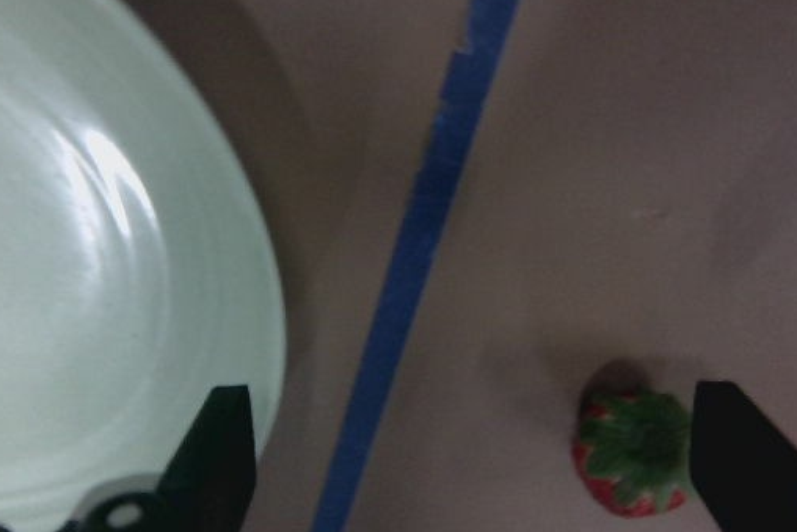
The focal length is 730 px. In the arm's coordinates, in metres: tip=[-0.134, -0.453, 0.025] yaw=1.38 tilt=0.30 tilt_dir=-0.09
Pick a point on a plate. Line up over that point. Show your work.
Plate: pixel (88, 266)
Spot straight below the gripper: (461, 328)
Offset right in the picture ≈ -0.084 m
Offset up in the picture ≈ 0.028 m
Picture right, in the arm's axes = (cos(yaw), sin(yaw)) = (cos(1.38), sin(1.38)) = (0.190, 0.982)
Picture up, in the arm's axes = (-sin(yaw), cos(yaw)) = (-0.982, 0.190)
Move = offset right × picture right + offset up × picture up = -0.084 × (0.190, 0.982) + 0.028 × (-0.982, 0.190) = (-0.043, -0.077) m
New position = tip + move = (-0.134, -0.453) + (-0.043, -0.077) = (-0.177, -0.530) m
Length of the move = √((-0.043)² + (-0.077)²) = 0.088 m
Lined up before the move (within 0.02 m)? 0.088 ≥ 0.02, so no
